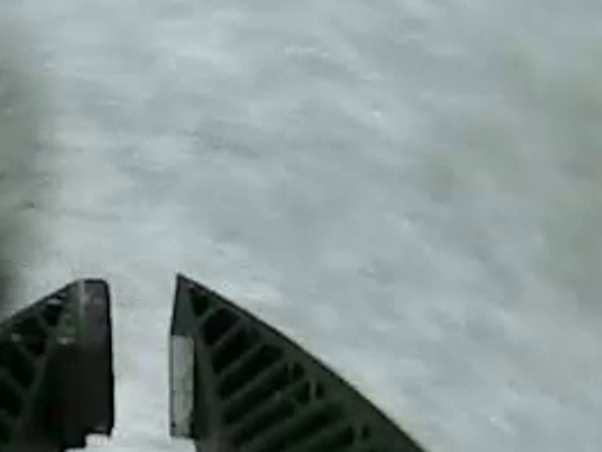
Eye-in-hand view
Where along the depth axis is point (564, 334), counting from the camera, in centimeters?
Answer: About 27.0 cm.
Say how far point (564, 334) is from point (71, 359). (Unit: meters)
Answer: About 0.175 m.
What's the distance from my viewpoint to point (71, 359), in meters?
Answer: About 0.120 m.
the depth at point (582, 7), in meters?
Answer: About 0.262 m.
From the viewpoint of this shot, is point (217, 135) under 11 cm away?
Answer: No.
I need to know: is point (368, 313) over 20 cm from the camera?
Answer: Yes.
